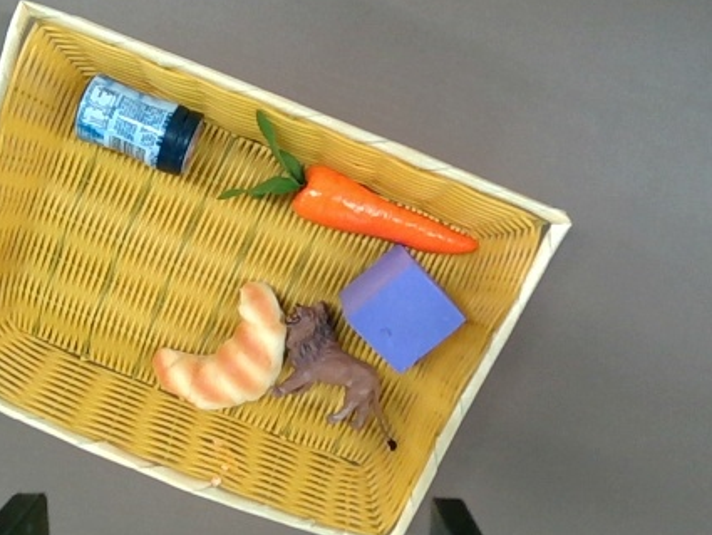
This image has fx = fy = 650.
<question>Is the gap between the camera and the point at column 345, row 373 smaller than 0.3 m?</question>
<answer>no</answer>
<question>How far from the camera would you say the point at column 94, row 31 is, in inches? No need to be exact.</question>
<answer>16</answer>
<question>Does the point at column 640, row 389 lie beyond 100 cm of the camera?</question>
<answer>no</answer>
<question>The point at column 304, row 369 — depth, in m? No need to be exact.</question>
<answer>0.49</answer>
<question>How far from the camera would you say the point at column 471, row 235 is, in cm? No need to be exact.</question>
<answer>51</answer>
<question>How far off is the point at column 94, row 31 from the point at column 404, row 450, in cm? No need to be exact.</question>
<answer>38</answer>
